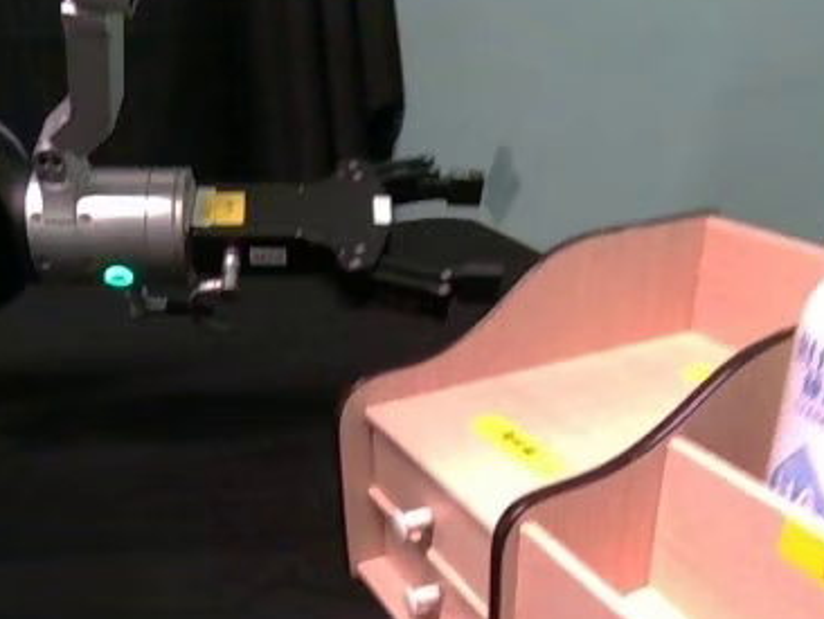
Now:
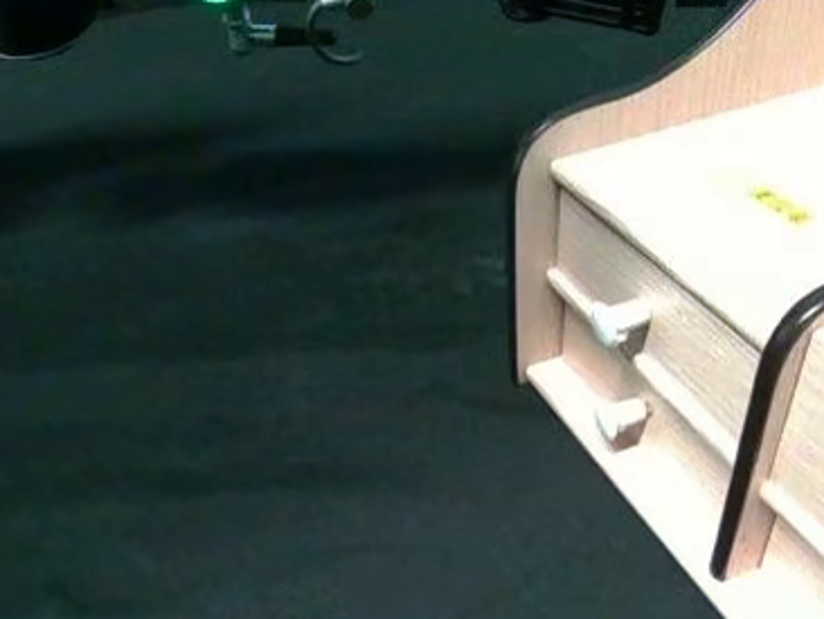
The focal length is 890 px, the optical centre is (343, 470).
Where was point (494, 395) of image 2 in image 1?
[332, 585]
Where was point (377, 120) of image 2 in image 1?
[251, 369]
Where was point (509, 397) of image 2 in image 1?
[344, 587]
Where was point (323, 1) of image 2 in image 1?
[201, 288]
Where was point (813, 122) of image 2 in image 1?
[549, 387]
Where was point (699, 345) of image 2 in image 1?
[466, 542]
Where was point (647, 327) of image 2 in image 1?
[431, 528]
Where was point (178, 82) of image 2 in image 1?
[86, 332]
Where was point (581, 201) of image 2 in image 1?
[387, 437]
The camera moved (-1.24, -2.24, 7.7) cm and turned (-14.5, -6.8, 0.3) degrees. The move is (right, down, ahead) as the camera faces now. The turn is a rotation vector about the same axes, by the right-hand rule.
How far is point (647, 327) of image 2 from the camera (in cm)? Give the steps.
In image 1: (431, 528)
Lens distortion: small
Without the rotation = (431, 528) rotated by (14.5, 6.8, -0.3) degrees = (542, 299)
Shift in x = 542 - 647 = -105 px
Pixels from centre = 542 - 343 = 199 px
Depth = (focal length × move right - pixels from centre × move ahead) / shift = (890 × (-1.24) - 199 × 7.7) / (-105) = (-1103.6 - 1532.3) / (-105) = -2635.9 / (-105) = 25.1 cm
